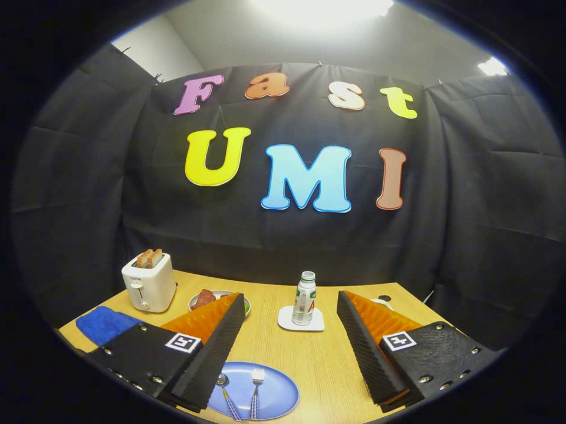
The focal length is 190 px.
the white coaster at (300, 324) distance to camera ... 47 centimeters
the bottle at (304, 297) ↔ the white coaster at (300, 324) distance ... 12 centimeters
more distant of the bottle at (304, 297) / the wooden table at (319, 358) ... the bottle
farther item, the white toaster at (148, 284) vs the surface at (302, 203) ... the surface at (302, 203)
